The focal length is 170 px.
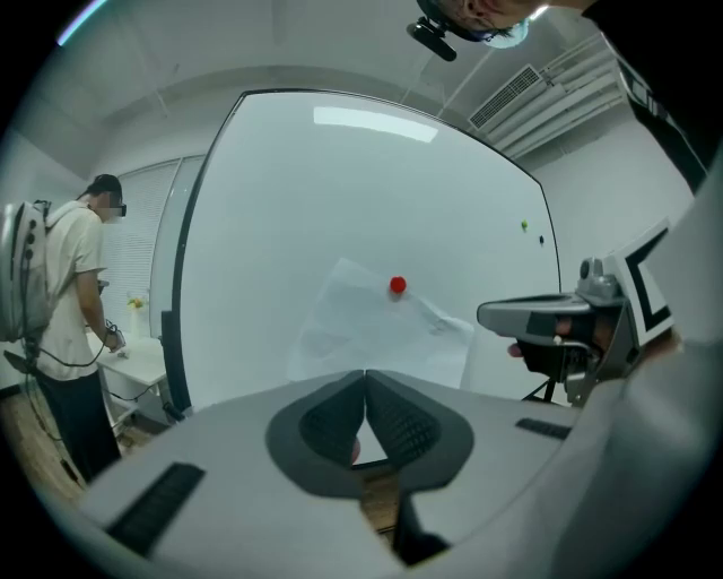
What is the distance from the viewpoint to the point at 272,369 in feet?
0.77

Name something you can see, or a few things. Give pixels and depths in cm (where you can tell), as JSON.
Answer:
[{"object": "red magnet", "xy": [399, 285], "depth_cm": 28.2}, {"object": "backpack", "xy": [23, 275]}, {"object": "whiteboard", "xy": [340, 192], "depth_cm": 27.8}]

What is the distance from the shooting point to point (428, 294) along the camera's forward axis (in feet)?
0.99

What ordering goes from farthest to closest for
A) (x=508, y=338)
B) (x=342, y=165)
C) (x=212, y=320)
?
1. (x=508, y=338)
2. (x=342, y=165)
3. (x=212, y=320)

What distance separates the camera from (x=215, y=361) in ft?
0.70

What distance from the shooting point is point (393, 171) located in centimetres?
30.5

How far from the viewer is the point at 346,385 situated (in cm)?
8.9

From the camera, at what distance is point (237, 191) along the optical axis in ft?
0.77

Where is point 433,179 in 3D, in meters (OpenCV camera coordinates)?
(0.157, -0.248, 0.327)

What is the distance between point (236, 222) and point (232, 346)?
0.20 m

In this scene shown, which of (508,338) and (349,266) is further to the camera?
(508,338)

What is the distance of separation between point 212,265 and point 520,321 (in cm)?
39.2

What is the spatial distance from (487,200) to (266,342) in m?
0.59

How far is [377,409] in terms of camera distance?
92 mm

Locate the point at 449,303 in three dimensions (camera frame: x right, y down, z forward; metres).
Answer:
(0.167, 0.027, 0.309)

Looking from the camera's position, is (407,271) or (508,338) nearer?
(407,271)

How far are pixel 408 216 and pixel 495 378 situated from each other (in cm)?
42.7

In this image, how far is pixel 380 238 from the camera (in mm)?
289
